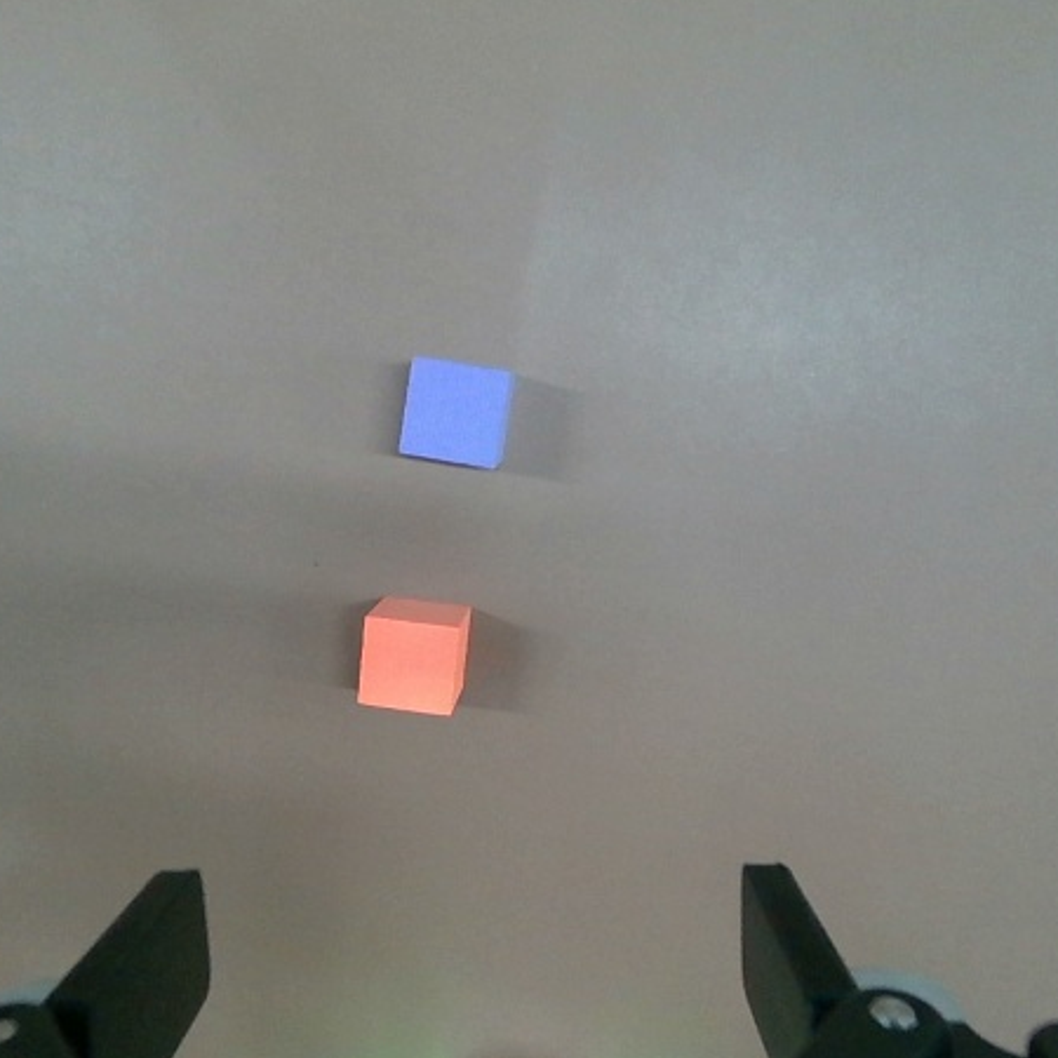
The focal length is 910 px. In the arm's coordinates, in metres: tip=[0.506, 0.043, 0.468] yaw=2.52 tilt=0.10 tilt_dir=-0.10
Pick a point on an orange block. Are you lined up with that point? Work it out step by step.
Orange block: pixel (412, 635)
Going straight down, the gripper lands at: (569, 525)
Error right in the picture ≈ -0.099 m
Error up in the picture ≈ -0.062 m
Picture right, in the arm's axes = (cos(yaw), sin(yaw)) = (cos(2.52), sin(2.52)) = (-0.813, 0.582)
Picture up, in the arm's axes = (-sin(yaw), cos(yaw)) = (-0.582, -0.813)
Move = error right × picture right + error up × picture up = -0.099 × (-0.813, 0.582) + (-0.062) × (-0.582, -0.813) = (0.117, -0.007) m
Target = tip + move = (0.506, 0.043) + (0.117, -0.007) = (0.623, 0.036) m
Length of the move = √(0.117² + (-0.007)²) = 0.117 m
Lined up (within 0.02 m)? 0.117 ≥ 0.02, so no
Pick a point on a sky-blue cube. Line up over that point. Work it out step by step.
Sky-blue cube: pixel (459, 405)
Going straight down, the gripper lands at: (569, 525)
Error right in the picture ≈ -0.064 m
Error up in the picture ≈ 0.084 m
Picture right, in the arm's axes = (cos(yaw), sin(yaw)) = (cos(2.52), sin(2.52)) = (-0.813, 0.582)
Picture up, in the arm's axes = (-sin(yaw), cos(yaw)) = (-0.582, -0.813)
Move = error right × picture right + error up × picture up = -0.064 × (-0.813, 0.582) + 0.084 × (-0.582, -0.813) = (0.003, -0.106) m
Target = tip + move = (0.506, 0.043) + (0.003, -0.106) = (0.509, -0.063) m
Length of the move = √(0.003² + (-0.106)²) = 0.106 m
Lined up already (within 0.02 m)? 0.106 ≥ 0.02, so no
